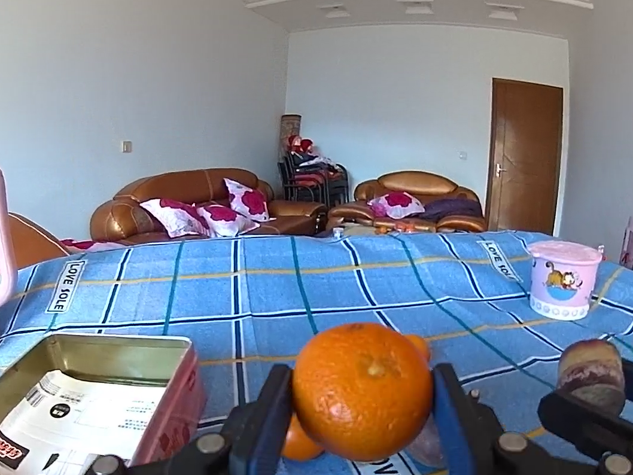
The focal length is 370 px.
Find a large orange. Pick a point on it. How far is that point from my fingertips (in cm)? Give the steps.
Where the fingertips would meet: at (360, 375), depth ≈ 13.1 cm
Large orange: at (360, 380), depth ≈ 10.2 cm
Forward = object depth − fingertip depth = 10.2 − 13.1 = -2.9 cm
Right of the fingertips ≈ 0.0 cm
Down from the fingertips ≈ -0.6 cm
Total distance = √(forward² + right² + down²) = √((-2.9)² + 0.0² + (-0.6)²) = 3.0 cm
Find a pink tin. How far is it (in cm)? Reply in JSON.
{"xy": [563, 267], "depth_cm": 39.7}
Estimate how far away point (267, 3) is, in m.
3.10
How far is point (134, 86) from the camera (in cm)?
213.5
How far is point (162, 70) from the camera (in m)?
2.36
